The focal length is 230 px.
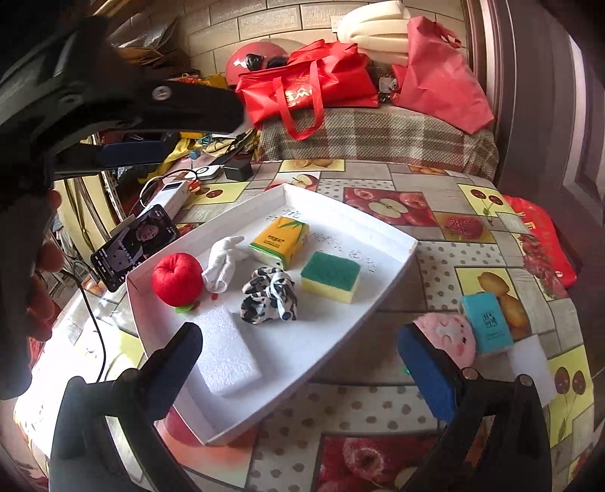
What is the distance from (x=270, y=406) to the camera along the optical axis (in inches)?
6.03

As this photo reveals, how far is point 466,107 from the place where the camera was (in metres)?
0.388

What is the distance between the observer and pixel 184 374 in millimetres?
84

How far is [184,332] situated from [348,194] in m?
0.389

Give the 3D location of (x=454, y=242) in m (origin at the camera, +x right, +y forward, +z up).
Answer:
(0.234, 0.298, 0.022)

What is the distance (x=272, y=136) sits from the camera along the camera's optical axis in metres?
0.654

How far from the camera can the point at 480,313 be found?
18.7 cm

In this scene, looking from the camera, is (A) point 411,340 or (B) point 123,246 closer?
(A) point 411,340

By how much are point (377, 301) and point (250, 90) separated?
674mm

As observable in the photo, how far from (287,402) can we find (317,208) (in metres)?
0.276

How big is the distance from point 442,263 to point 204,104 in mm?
318

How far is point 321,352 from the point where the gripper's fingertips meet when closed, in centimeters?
9.9

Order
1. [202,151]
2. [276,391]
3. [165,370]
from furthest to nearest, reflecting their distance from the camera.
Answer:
[202,151], [276,391], [165,370]

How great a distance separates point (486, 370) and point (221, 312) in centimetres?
29.1

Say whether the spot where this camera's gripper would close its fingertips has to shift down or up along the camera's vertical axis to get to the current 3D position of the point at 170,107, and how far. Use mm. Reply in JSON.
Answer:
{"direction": "up", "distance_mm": 81}

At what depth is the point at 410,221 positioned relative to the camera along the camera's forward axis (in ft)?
1.131

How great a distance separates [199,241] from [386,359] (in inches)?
11.50

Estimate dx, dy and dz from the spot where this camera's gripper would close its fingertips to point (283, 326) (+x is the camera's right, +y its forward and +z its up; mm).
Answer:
(-18, 106, -36)

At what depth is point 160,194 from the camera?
17.67 inches

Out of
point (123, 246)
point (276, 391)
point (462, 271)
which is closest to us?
point (276, 391)

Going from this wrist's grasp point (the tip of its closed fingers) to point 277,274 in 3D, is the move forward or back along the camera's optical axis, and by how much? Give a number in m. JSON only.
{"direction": "forward", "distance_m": 0.107}

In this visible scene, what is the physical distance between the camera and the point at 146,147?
0.131m

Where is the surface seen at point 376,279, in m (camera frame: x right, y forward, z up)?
(0.091, 0.270, -0.027)

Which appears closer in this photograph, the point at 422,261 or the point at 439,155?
the point at 422,261

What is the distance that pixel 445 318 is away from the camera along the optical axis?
18.2 cm

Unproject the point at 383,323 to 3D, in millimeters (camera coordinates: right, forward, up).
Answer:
(88, 229, -71)

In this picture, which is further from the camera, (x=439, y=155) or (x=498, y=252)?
(x=439, y=155)
